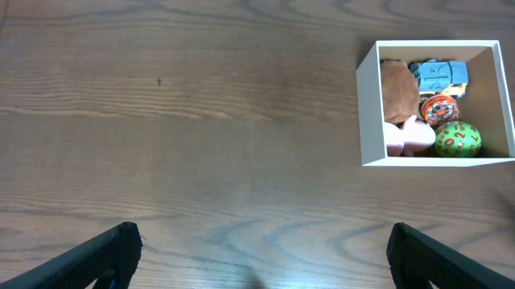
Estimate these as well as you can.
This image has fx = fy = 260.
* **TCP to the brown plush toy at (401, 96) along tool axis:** 13.1 inches.
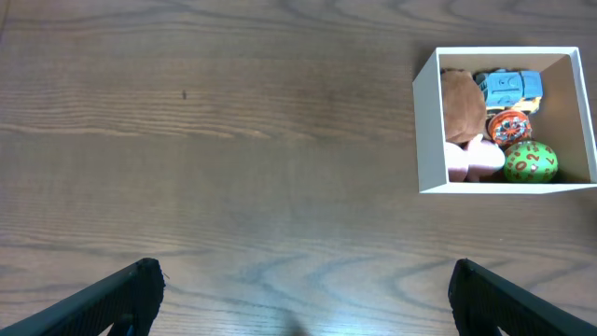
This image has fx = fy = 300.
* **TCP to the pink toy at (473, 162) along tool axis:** 12.6 inches.
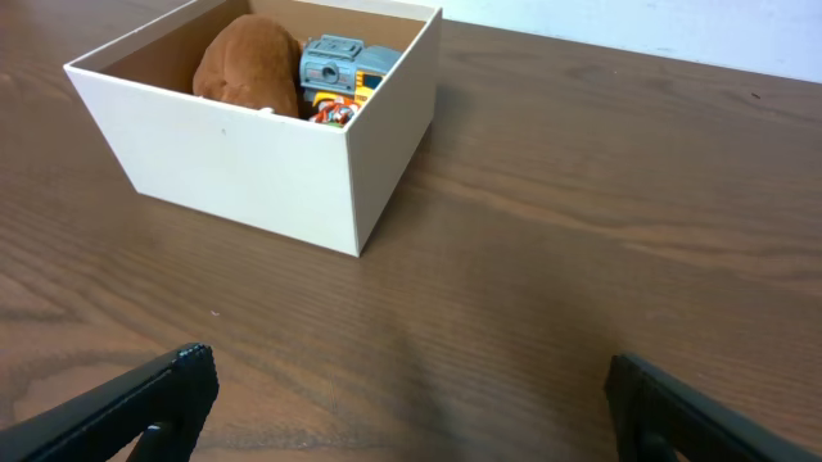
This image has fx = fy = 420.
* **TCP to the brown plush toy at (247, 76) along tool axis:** 10.1 inches.
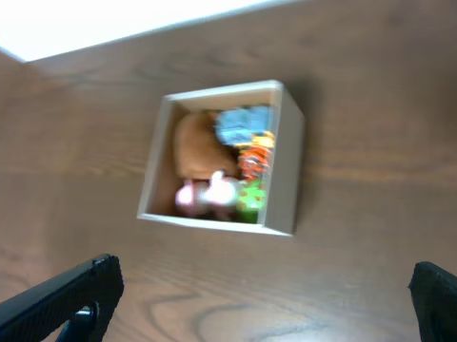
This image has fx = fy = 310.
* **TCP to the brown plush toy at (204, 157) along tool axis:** 13.3 inches.
